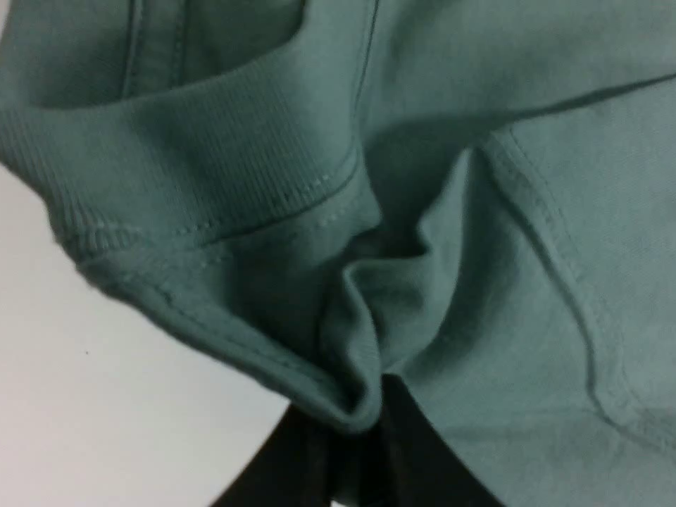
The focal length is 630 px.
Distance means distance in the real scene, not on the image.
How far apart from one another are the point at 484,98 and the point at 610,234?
1.96 inches

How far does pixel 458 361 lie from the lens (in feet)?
0.518

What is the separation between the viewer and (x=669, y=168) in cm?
16.8

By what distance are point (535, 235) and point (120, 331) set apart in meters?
0.136

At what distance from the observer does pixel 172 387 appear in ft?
0.729

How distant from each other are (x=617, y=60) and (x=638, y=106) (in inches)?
0.51

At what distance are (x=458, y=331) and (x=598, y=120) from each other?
6.4 cm

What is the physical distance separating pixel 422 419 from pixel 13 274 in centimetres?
15.9

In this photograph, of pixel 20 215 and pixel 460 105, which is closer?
pixel 460 105

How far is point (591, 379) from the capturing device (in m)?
0.175

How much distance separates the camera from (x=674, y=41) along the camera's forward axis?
16.5 cm

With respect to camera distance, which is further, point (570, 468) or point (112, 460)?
point (112, 460)

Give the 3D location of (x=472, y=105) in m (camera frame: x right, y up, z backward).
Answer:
(0.032, 0.035, -0.154)

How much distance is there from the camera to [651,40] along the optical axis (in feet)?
0.533

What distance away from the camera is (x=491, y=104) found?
15.4cm

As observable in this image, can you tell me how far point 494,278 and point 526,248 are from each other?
0.011 m

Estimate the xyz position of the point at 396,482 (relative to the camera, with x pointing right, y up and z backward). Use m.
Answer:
(0.007, -0.029, -0.079)

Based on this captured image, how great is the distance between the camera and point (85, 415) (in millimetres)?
220

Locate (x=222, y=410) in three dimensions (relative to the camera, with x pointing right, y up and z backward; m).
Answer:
(-0.042, -0.057, -0.229)

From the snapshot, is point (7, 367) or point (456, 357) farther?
point (7, 367)

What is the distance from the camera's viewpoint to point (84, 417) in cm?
22.1
